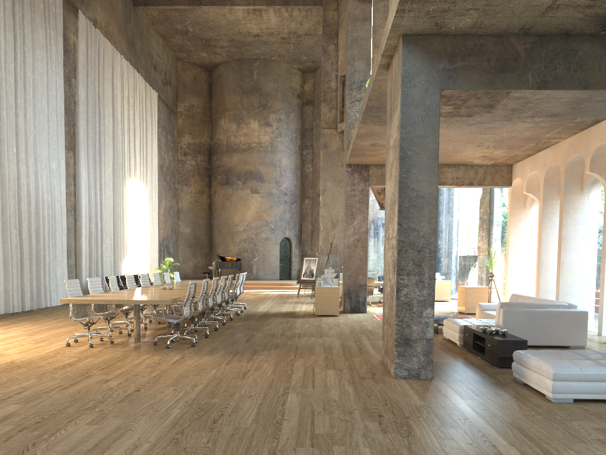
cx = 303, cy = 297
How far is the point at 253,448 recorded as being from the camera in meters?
3.73

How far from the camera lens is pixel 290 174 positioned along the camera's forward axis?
27572mm

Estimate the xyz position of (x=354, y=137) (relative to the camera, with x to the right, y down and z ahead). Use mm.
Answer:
(1052, -3250, 10564)

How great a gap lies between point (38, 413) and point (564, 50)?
21.3ft

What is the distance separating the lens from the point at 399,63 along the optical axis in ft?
19.2

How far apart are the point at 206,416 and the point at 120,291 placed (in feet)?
19.1

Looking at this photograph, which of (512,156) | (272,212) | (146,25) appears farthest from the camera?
(272,212)

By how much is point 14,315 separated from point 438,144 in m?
10.8

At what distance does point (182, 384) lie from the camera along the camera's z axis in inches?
222

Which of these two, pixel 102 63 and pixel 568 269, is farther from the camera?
pixel 102 63

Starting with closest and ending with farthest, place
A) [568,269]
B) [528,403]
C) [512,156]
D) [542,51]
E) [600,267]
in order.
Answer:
[528,403], [542,51], [568,269], [512,156], [600,267]

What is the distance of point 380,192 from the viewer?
22.3 m

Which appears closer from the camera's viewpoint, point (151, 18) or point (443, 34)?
point (443, 34)

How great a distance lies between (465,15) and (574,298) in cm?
728

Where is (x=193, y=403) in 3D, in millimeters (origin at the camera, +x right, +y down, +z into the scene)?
(-1030, 992, 4881)

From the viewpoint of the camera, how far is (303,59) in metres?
26.4

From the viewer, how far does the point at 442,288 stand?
1800 cm

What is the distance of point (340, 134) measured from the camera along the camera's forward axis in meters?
20.2

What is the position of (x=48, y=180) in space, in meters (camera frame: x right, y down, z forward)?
(-6.68, -3.08, 13.64)

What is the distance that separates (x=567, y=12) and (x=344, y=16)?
53.1 feet

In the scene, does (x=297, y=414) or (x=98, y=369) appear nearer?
(x=297, y=414)

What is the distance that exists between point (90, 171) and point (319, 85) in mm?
15446

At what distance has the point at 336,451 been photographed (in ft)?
12.1
